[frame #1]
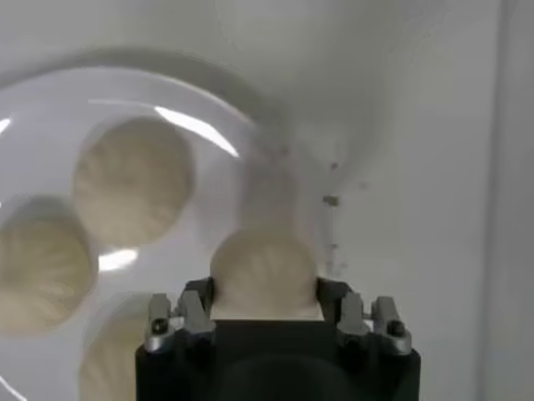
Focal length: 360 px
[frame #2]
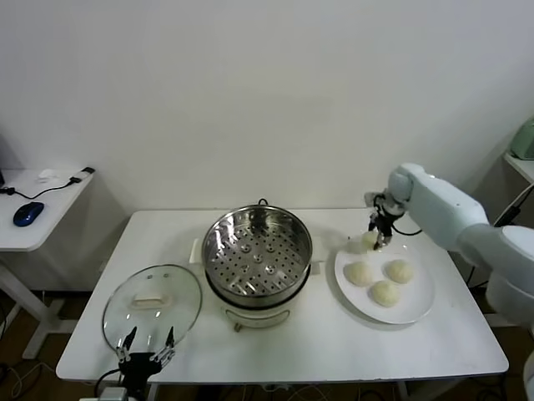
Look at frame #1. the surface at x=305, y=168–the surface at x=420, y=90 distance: 15 cm
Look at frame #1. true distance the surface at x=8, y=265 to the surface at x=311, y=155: 28 cm
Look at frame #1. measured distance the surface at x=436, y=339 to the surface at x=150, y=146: 35 cm
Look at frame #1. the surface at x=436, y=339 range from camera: 38 cm
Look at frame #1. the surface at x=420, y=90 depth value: 37 cm
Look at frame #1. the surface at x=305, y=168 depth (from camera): 35 cm
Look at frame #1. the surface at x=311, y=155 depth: 35 cm
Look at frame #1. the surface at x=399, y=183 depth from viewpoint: 37 cm
